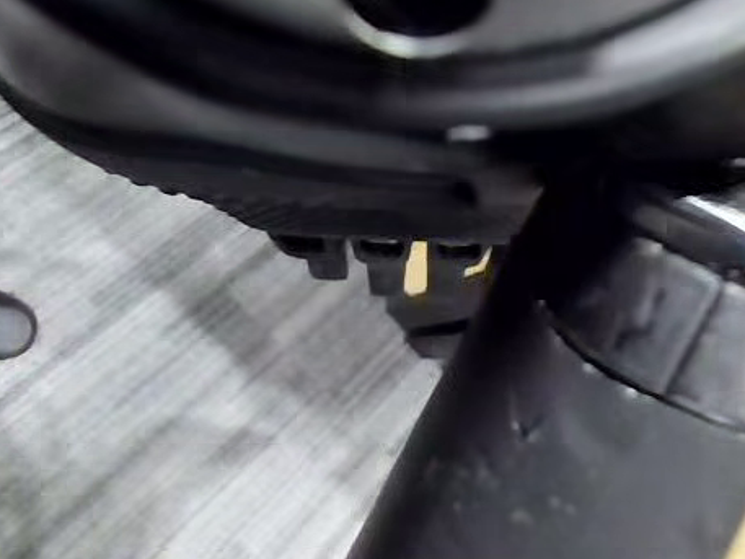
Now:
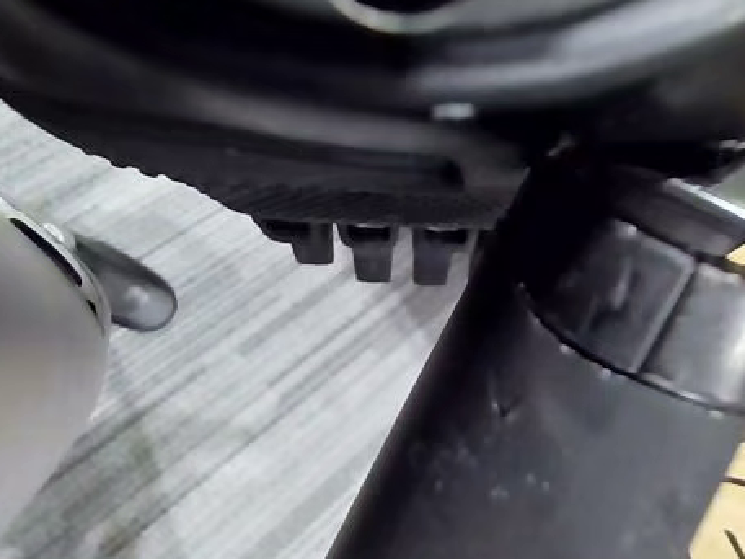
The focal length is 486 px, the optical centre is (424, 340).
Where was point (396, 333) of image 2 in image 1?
hidden
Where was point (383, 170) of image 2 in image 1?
on the gripper
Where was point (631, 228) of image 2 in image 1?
moved
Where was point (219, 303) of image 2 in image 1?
out of view
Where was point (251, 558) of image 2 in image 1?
out of view
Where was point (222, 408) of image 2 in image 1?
out of view
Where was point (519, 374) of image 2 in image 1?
moved
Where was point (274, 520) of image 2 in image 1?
out of view
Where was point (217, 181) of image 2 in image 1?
on the gripper
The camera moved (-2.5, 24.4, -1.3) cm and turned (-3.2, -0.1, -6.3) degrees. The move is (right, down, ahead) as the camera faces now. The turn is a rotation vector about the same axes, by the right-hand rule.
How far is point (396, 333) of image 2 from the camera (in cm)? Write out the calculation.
Same point in image 1: hidden, so can't triangulate
Estimated depth ≈ 67.3 cm
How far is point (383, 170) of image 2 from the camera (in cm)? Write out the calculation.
Same point in image 1: it moves with the camera, so can't triangulate
Estimated depth ≈ 5.8 cm
